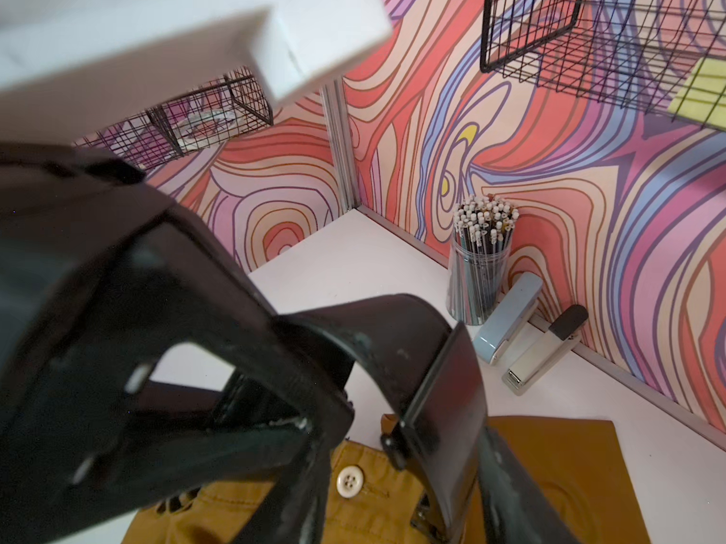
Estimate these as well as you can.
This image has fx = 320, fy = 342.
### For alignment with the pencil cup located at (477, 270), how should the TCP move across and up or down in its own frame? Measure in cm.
right by 9.7 cm and down by 12.3 cm

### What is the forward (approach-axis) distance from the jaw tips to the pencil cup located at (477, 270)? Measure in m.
0.339 m

